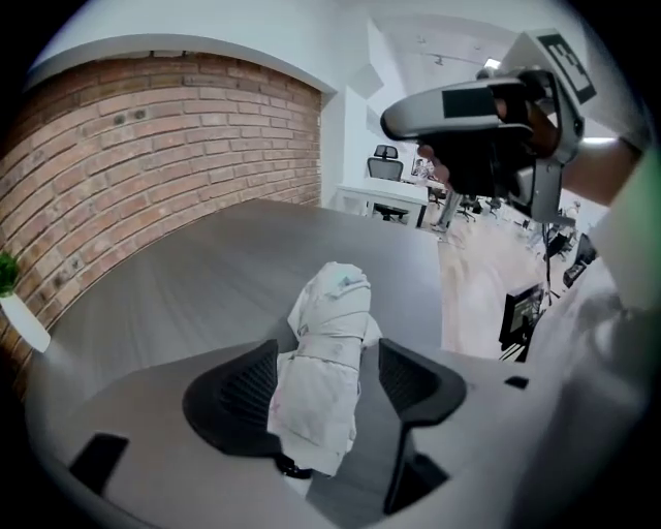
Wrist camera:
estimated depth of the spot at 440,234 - 2.024m
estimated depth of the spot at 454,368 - 0.138m
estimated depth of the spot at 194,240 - 0.369m
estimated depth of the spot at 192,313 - 0.185m
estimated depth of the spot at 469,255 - 1.580m
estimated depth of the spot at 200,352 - 0.142m
